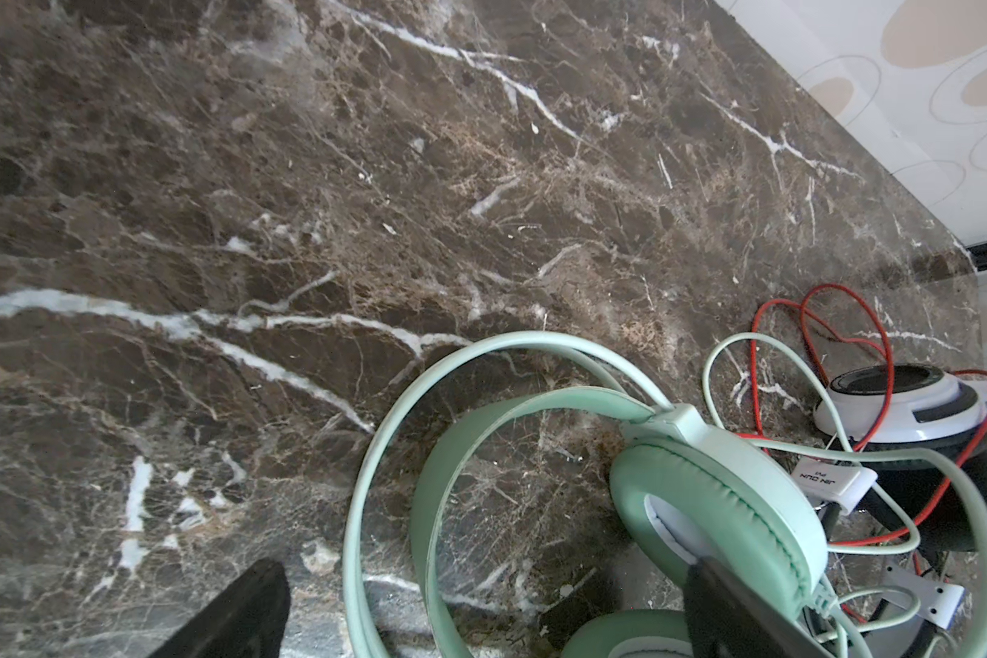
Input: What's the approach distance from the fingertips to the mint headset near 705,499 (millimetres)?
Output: 76
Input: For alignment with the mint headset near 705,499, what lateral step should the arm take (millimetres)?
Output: right 103
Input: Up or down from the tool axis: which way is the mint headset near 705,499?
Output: down
